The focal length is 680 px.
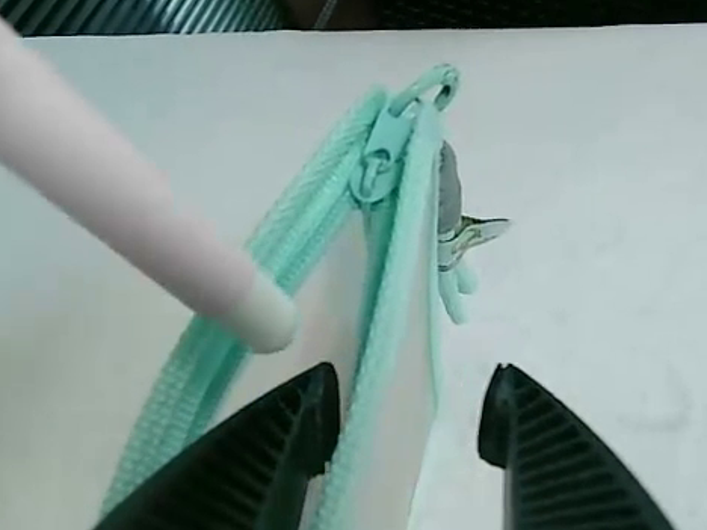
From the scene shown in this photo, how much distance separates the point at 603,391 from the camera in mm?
293

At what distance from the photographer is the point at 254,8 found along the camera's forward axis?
1.206m

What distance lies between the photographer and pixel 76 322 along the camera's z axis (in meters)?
0.389

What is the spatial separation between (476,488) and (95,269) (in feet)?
0.833

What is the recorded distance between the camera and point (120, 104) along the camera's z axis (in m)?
0.484

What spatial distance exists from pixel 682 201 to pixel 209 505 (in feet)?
1.010

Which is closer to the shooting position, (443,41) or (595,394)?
(595,394)

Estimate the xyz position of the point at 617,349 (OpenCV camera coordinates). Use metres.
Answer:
(0.119, 0.038, 0.302)

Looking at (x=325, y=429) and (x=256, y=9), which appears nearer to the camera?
(x=325, y=429)

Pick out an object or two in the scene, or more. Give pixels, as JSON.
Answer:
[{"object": "pouch", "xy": [389, 382]}, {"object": "slider", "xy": [381, 171]}]

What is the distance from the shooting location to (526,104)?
15.45 inches

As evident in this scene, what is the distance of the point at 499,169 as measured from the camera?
0.372 meters

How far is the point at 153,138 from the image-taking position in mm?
457

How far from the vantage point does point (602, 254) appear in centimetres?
32.9

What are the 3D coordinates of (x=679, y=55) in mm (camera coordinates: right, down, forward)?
(184, -119, 384)

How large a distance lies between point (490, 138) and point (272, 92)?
0.151 m

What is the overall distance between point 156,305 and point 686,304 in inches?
10.70
